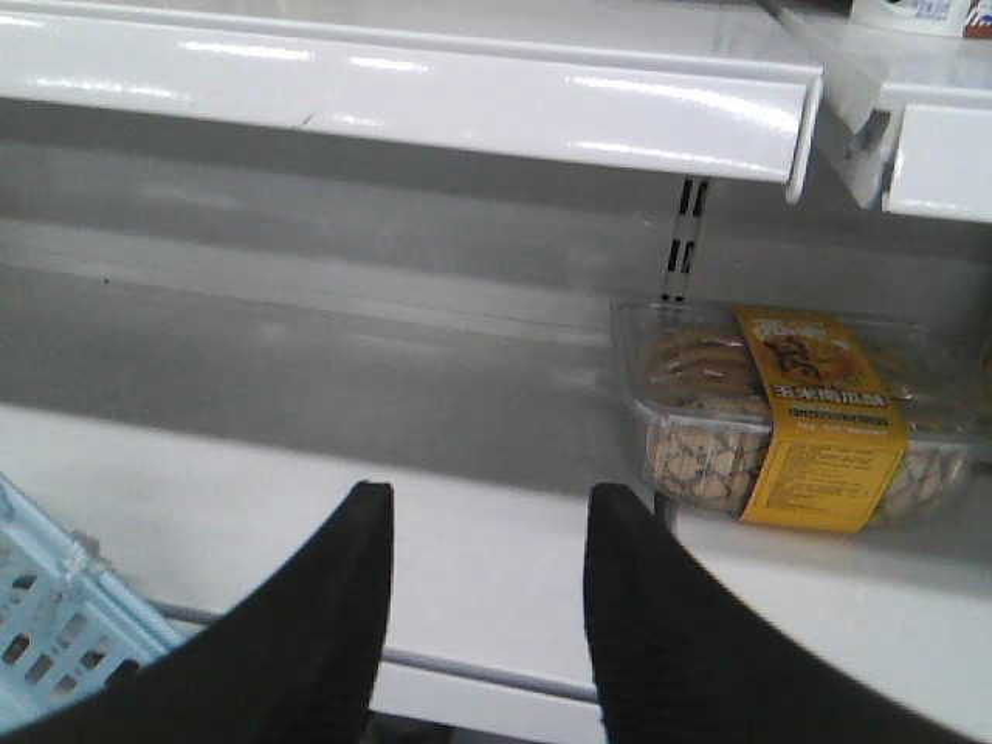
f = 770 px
Q: What translation of the gripper, in its own frame, lands the fingertips on the basket at (48, 634) in centimetres?
A: 20.7 left / 18.7 down / 19.0 forward
Q: How far should the hand move laterally to line up with the yellow label at (791, 411) in centimetres?
A: 17.2 right
Q: how much further does the gripper need to advance to be level with the yellow label at (791, 411)
Give it in centimetres. Just the number.
A: 29.2
